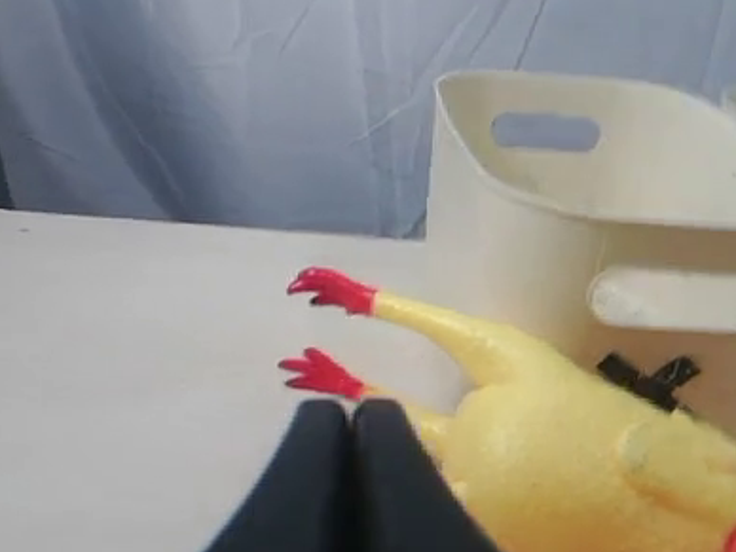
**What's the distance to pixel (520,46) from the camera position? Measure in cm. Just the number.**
79.6

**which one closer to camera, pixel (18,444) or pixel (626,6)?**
pixel (18,444)

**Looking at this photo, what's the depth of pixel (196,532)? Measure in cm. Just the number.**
41.7

